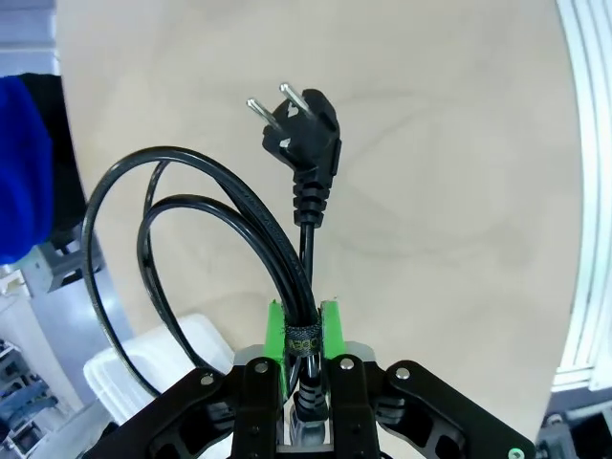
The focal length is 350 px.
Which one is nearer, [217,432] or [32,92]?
[217,432]

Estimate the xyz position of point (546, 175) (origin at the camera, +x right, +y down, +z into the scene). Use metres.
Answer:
(0.218, -0.055, 0.255)

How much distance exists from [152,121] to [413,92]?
0.28 meters

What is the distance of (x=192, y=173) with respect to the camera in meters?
0.36

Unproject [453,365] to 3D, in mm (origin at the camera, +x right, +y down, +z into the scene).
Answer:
(168, 145, 347)

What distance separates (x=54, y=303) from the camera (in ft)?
7.21

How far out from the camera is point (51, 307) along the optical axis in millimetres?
2235

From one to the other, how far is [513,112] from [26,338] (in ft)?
13.66

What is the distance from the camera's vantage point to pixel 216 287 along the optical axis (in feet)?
1.34

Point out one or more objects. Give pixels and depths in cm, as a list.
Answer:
- two-pin plug [306, 143]: 14.3 cm

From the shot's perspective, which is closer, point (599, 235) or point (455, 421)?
point (455, 421)

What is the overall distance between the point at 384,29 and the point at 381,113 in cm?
7.7

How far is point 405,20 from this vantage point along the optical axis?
250mm

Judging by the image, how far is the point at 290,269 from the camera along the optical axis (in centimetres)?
13.2

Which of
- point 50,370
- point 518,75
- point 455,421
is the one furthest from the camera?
point 50,370

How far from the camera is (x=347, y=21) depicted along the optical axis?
264mm

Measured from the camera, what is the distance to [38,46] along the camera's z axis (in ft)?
4.01

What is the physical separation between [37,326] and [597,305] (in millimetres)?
3682
